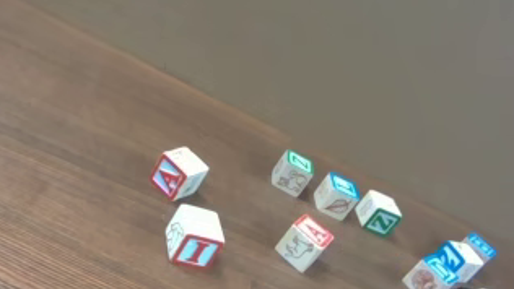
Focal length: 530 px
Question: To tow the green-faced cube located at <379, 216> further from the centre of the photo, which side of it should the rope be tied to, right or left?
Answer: right

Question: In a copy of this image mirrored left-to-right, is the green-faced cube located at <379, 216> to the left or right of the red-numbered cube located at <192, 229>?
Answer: left

